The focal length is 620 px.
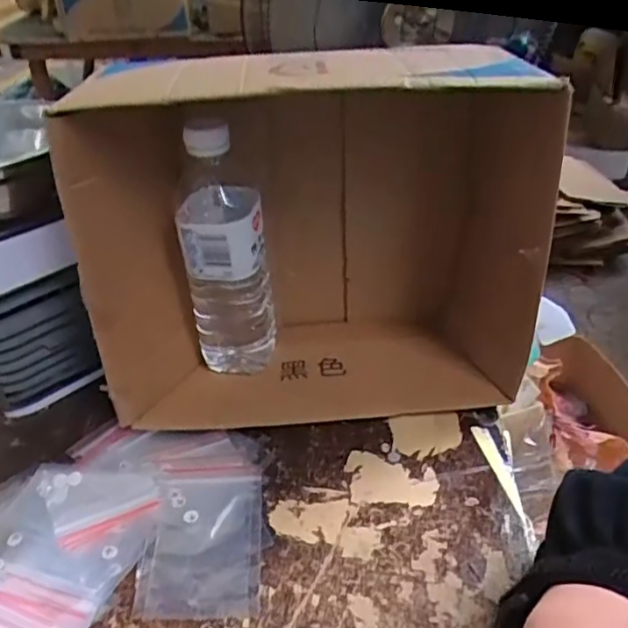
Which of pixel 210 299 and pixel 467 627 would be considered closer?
pixel 467 627

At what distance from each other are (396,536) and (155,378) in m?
0.225

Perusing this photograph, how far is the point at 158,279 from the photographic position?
0.488m

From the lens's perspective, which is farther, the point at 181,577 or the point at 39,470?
the point at 39,470

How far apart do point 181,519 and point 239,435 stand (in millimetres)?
84

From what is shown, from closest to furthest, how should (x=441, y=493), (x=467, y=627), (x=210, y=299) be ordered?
(x=467, y=627)
(x=441, y=493)
(x=210, y=299)

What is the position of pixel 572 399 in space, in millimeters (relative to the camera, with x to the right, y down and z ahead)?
(657, 218, 1568)

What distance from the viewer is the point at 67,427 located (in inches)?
19.87

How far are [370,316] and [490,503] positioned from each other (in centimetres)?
21.7

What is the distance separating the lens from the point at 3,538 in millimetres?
415

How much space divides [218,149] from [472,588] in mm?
342

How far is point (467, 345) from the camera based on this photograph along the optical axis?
617 millimetres

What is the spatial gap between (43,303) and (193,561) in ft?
0.815

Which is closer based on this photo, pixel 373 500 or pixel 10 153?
pixel 373 500

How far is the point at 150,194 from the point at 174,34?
4.338 ft

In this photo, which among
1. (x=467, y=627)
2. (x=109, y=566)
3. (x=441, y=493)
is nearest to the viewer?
(x=467, y=627)

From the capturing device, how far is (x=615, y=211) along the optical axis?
88.01 inches

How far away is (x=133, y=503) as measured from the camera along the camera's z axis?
43.7 cm

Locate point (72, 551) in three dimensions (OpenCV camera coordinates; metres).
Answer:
(-0.160, 0.157, 0.407)

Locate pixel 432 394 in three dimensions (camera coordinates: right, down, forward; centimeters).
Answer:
(9.8, 6.6, 50.7)

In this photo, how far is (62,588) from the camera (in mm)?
382

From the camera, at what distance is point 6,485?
1.496ft

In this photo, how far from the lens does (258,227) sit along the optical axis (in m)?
0.480
